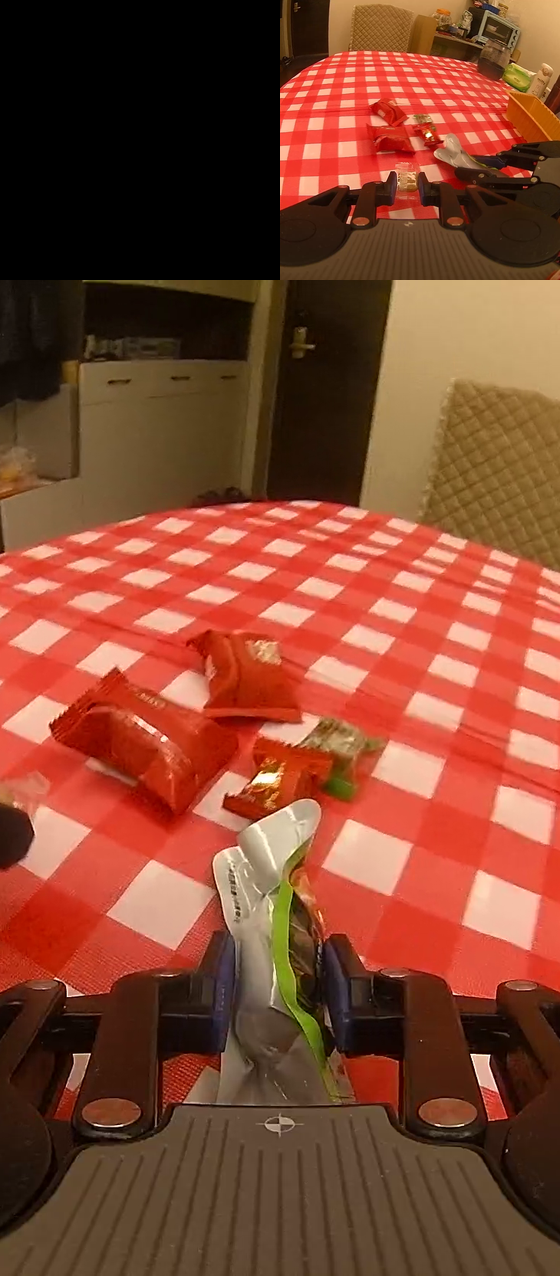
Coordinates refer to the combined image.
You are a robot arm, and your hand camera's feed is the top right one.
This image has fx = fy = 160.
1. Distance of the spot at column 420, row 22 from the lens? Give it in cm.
Depth: 102.6 cm.
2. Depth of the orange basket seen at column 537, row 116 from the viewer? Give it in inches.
16.8 in.
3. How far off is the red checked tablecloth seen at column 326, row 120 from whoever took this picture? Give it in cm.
The depth is 23.6 cm.
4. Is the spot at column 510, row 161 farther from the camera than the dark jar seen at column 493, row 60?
no
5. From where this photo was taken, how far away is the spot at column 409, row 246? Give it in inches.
Close to 1.9 in.
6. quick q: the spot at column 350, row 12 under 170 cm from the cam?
yes
